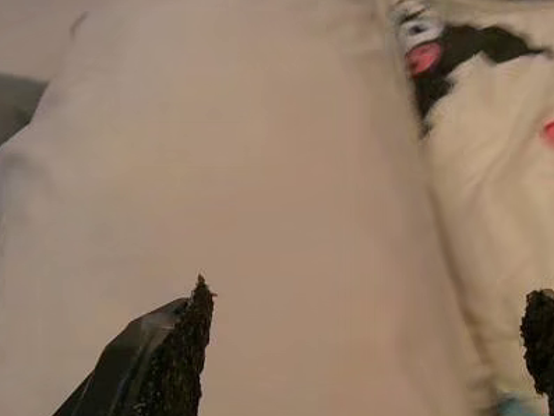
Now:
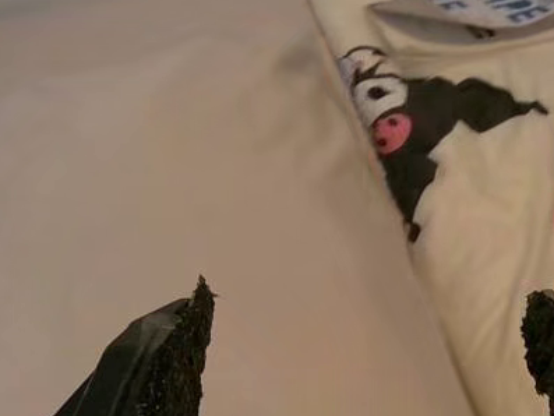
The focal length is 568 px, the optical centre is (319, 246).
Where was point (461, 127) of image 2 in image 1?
[479, 57]
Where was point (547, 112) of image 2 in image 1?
[553, 56]
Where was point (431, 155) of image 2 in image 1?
[450, 76]
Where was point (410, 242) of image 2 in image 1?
[421, 139]
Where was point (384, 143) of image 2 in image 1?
[414, 66]
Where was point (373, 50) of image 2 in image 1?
[421, 0]
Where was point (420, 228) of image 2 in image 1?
[430, 127]
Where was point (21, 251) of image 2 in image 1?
[137, 70]
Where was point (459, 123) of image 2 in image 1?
[479, 54]
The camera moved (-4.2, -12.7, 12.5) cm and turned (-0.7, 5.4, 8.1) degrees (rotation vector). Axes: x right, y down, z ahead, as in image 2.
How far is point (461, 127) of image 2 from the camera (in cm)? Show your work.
In image 1: (479, 57)
Lens distortion: small
With the camera's turn undone = (479, 57) rotated by (0.7, -5.4, -8.1) degrees = (395, 36)
Parallax in y = 36 − 127 = -91 px
Pixels from centre = 36 − 246 = -210 px
Depth = (focal length × move down − pixels from centre × move ahead) / parallax = (568 × (-12.7) − (-210) × 12.5) / (-91) = (-7213.6 − (-2625)) / (-91) = -4588.6 / (-91) = 50.4 cm
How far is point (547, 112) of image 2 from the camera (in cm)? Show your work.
In image 1: (553, 56)
Lens distortion: small
With the camera's turn undone = (553, 56) rotated by (0.7, -5.4, -8.1) degrees = (465, 28)
Parallax in y = 28 − 112 = -84 px
Pixels from centre = 28 − 246 = -218 px
Depth = (focal length × move down − pixels from centre × move ahead) / parallax = (568 × (-12.7) − (-218) × 12.5) / (-84) = (-7213.6 − (-2725)) / (-84) = -4488.6 / (-84) = 53.4 cm
